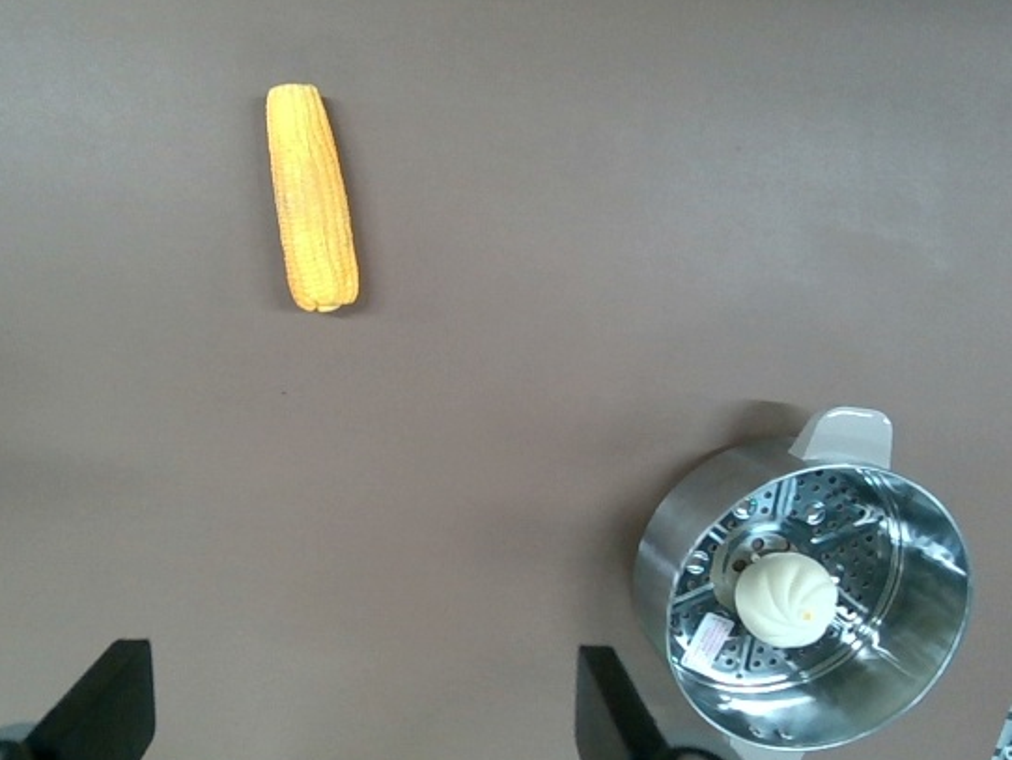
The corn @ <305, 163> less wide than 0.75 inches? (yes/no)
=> no
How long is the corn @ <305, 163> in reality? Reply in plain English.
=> Approximately 6 inches.
